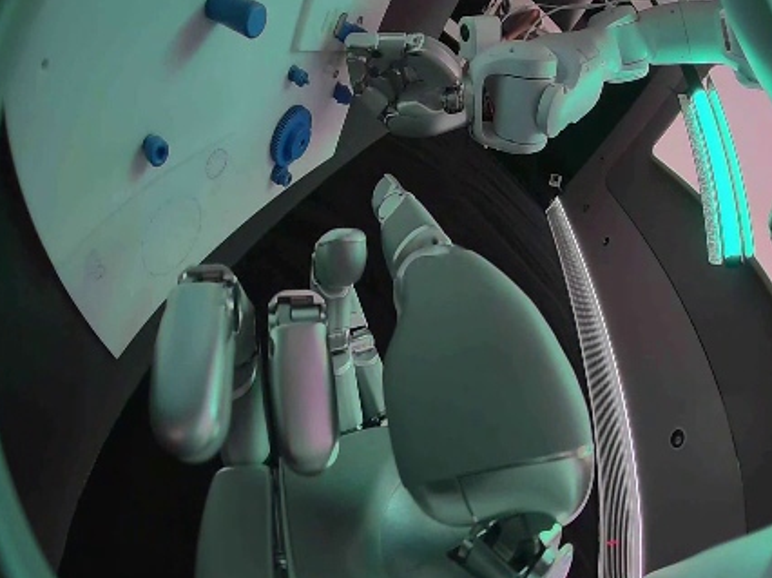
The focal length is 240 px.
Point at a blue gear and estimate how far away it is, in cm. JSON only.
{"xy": [290, 142], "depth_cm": 23.3}
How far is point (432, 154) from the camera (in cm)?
161.3
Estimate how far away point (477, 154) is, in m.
2.164
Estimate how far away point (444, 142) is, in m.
1.870
